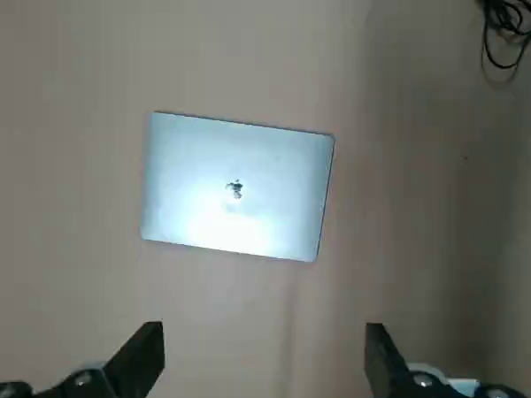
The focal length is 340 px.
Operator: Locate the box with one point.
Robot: box not visible
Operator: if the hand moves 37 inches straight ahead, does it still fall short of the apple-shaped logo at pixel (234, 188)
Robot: no
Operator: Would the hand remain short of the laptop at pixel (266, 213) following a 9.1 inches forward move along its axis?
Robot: yes
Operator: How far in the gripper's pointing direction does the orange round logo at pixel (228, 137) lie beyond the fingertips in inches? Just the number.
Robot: no orange round logo visible
